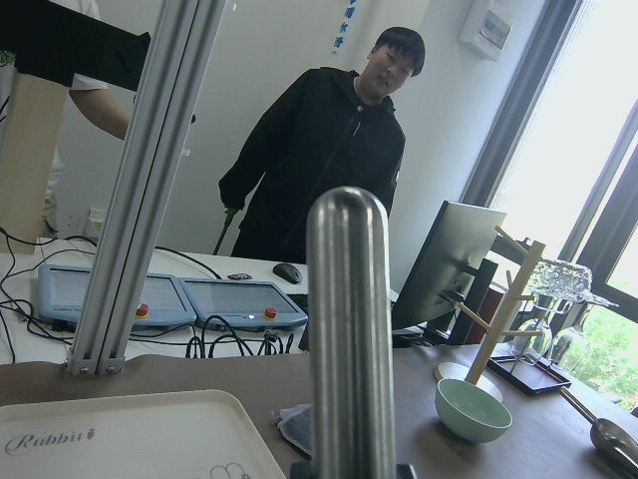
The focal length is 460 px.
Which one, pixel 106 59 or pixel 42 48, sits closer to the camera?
pixel 42 48

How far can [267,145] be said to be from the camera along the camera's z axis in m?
1.600

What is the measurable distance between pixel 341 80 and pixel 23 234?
1.053m

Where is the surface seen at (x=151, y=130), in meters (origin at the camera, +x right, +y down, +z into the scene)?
(-0.199, -0.132, 0.548)

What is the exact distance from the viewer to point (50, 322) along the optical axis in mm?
867

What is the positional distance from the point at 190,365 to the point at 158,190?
0.952 ft

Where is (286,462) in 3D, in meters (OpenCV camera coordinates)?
(-0.042, 0.282, 0.593)

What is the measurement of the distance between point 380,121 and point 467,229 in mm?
677

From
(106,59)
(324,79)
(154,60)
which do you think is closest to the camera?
(154,60)

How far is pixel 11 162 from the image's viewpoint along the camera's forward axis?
3.337 feet

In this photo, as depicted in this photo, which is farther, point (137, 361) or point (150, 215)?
point (137, 361)

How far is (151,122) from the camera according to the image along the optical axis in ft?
1.791

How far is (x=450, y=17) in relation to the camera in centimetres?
239.1

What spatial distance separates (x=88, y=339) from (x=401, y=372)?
23.40 inches

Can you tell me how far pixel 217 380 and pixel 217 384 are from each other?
11mm

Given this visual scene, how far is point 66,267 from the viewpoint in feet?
3.384

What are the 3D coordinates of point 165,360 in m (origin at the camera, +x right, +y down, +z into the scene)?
(-0.233, 0.179, 0.703)

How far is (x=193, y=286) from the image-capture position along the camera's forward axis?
1.159m

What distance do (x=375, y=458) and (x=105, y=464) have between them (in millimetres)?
504

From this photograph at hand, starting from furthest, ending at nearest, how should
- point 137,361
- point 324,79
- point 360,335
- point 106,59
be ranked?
point 324,79 > point 106,59 > point 137,361 > point 360,335

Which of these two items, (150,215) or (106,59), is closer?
(150,215)

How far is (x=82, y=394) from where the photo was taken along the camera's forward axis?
578 mm

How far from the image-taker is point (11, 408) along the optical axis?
1.680 ft
